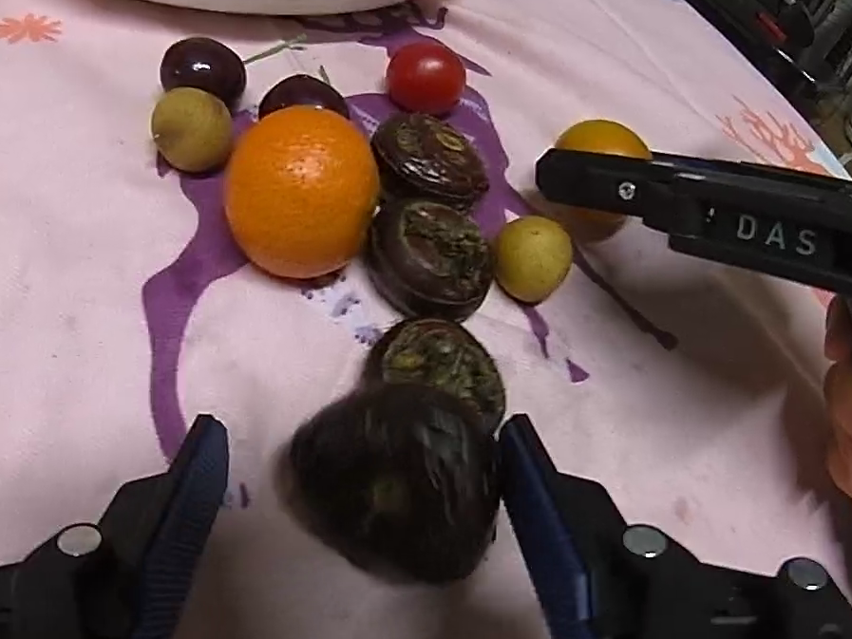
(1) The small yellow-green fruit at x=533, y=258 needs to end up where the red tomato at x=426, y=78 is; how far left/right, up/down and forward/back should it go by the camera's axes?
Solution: Left by 2.6 cm, up by 7.1 cm, forward by 4.6 cm.
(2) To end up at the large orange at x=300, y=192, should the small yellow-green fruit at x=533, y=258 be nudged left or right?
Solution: Left.
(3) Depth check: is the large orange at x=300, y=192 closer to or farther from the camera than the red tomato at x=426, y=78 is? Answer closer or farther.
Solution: Closer.
